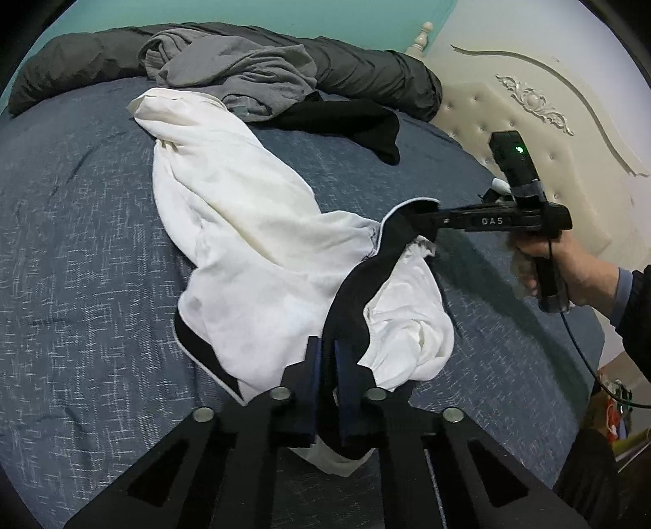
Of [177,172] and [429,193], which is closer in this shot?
[177,172]

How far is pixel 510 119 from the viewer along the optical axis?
1.811ft

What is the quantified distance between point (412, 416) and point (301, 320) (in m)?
0.085

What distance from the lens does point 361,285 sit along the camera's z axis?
0.540 ft

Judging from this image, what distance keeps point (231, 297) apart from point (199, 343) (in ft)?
0.111

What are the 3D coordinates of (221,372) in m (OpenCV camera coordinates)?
(-0.058, 0.053, 0.125)

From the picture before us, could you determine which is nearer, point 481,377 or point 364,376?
point 364,376

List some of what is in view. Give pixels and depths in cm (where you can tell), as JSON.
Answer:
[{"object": "garment", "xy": [227, 228], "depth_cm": 15.4}, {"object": "bed", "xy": [73, 211]}, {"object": "rolled quilt", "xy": [374, 69], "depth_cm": 65.6}, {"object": "headboard", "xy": [549, 134]}]

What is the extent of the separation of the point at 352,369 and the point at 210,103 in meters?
0.371

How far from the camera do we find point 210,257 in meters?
0.135

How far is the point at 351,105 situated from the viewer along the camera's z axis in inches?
15.45

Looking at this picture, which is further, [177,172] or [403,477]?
[177,172]

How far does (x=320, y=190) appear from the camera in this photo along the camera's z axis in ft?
0.935

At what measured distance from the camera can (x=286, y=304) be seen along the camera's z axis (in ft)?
0.466

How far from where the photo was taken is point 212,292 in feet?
0.423

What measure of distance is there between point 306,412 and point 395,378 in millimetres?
82

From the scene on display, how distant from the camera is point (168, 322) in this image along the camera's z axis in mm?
134

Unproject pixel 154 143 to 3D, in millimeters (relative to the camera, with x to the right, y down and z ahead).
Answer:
(-218, -173, 229)
